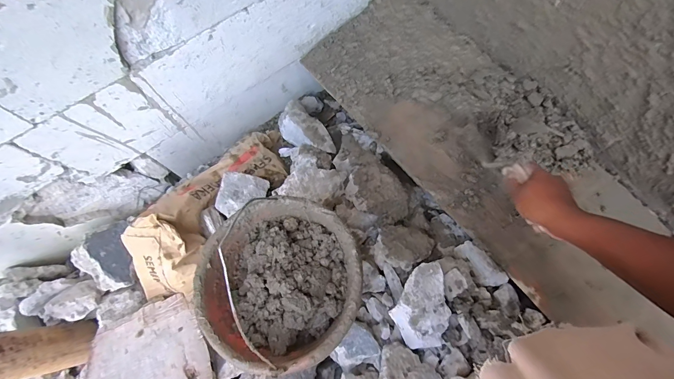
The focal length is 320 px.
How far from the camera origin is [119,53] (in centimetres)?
54.6

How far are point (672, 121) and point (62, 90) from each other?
986mm

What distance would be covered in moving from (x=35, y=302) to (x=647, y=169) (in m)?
1.281

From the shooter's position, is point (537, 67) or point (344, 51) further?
point (344, 51)

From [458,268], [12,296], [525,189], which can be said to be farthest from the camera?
[12,296]

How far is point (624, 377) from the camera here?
6.94 inches

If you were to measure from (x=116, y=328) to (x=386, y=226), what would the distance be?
23.64 inches

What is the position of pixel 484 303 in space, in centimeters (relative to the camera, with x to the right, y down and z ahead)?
(26.5, 20.5, 57.2)

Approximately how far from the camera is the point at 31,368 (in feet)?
1.987

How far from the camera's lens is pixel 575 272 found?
58.7 cm

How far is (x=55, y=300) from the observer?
702 mm

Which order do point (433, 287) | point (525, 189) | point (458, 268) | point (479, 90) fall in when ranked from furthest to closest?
point (479, 90), point (458, 268), point (433, 287), point (525, 189)

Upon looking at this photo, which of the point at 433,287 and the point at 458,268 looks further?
the point at 458,268

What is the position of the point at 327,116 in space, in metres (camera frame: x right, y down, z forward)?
(-0.029, -0.224, 0.988)

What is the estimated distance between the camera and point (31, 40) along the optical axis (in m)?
0.451

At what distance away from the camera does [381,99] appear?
71.3 cm

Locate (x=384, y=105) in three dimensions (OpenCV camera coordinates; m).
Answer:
(0.106, -0.186, 0.710)

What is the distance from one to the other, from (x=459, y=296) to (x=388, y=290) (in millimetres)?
129

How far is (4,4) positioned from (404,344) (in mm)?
738

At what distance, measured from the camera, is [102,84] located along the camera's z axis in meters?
0.563

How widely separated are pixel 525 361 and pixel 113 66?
27.03 inches

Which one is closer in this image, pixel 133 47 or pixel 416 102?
pixel 133 47

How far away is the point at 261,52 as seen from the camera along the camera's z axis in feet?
2.380
